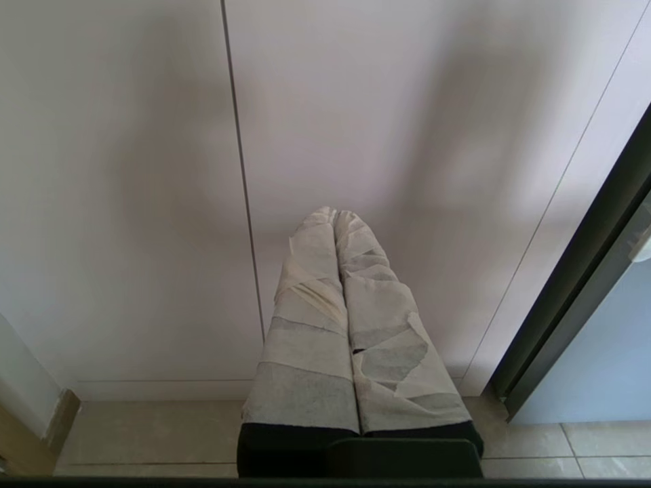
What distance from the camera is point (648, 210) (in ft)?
2.088

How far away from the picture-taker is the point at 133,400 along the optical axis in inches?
41.32

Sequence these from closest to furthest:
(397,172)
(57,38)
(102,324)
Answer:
(57,38) → (397,172) → (102,324)

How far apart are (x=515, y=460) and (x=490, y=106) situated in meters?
0.824

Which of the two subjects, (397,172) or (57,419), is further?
(57,419)

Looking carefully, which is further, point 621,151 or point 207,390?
point 207,390

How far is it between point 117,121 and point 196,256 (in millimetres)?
251

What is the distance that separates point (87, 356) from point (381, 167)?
721 millimetres

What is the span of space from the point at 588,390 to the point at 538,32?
0.767 m

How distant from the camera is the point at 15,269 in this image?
26.95 inches

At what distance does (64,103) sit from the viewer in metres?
0.503

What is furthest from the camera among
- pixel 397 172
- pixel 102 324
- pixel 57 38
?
pixel 102 324

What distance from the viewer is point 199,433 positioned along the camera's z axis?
40.34 inches

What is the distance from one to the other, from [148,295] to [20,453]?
43.5 cm

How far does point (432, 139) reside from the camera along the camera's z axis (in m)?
0.590

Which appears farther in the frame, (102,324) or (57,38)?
(102,324)

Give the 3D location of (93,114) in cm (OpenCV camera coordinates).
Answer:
(-28.0, -15.7, 51.7)

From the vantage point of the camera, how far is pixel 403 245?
72.6 cm

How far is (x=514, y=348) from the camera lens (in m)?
0.998

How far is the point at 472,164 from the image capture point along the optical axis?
62.3 centimetres

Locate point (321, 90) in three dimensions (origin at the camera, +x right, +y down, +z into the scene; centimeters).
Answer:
(-0.6, -18.2, 52.8)

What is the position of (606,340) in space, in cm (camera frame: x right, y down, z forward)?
(49.3, 17.1, 81.1)

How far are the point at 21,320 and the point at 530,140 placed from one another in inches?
35.28
